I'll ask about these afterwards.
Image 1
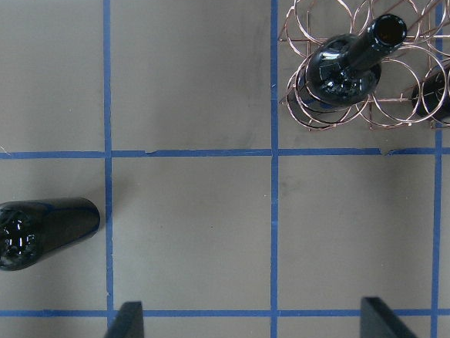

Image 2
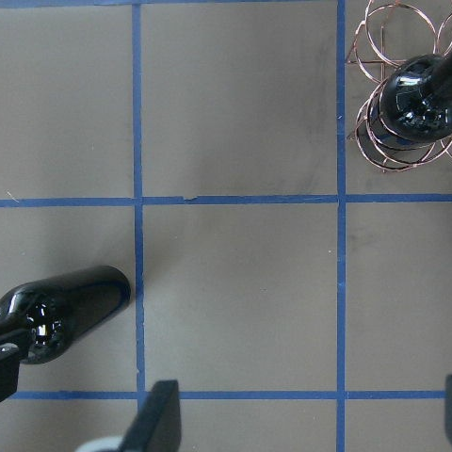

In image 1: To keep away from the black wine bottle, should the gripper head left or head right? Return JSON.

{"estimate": "right"}

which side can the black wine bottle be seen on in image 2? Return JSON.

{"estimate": "right"}

